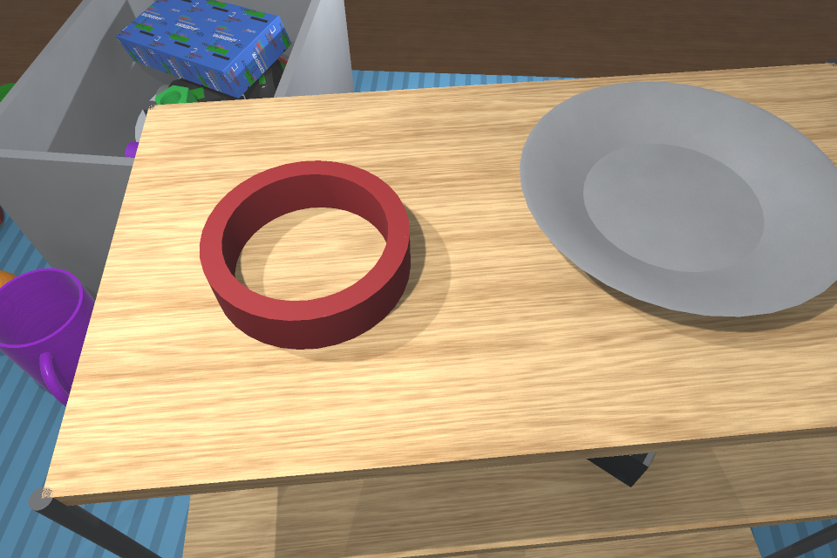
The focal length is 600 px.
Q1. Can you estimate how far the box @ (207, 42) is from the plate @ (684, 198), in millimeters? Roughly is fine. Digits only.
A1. 524

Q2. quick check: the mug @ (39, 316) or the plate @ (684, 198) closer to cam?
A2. plate

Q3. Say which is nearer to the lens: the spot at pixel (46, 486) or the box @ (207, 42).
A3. spot at pixel (46, 486)

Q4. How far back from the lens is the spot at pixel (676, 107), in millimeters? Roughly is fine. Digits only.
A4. 343

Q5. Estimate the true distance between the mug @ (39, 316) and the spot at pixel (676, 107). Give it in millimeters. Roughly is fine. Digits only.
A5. 621

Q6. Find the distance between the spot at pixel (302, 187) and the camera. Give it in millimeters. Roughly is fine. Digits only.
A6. 306

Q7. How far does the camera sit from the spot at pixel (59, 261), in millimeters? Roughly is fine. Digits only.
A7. 633

